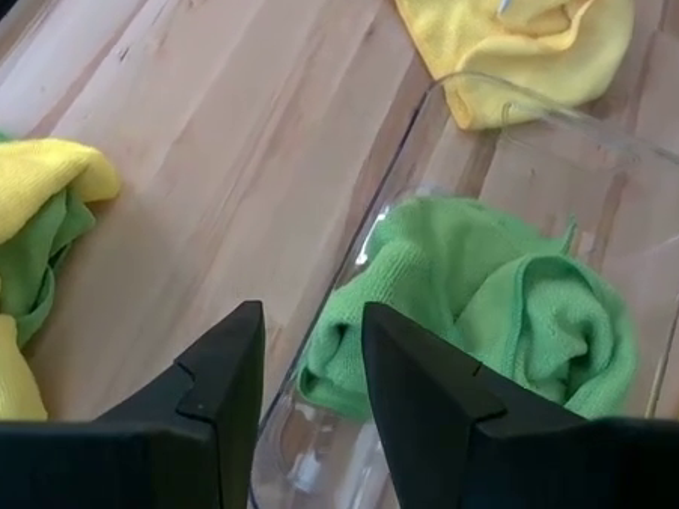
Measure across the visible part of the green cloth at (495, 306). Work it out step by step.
True size ≈ 15.7 cm
Opposite edges: (323, 309), (624, 305)
Size in the image = √((624 - 323)² + (309 - 305)²) = 301 px
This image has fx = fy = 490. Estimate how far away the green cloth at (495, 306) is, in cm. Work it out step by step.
Distance = focal length × true size / size in the image = 490 × 15.7 / 301 = 25.6 cm
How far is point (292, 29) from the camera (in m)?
0.41
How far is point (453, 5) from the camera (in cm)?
41.3
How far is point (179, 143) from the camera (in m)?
0.37
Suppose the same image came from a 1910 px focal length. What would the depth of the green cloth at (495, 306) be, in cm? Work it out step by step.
Distance = focal length × true size / size in the image = 1910 × 15.7 / 301 = 99.6 cm
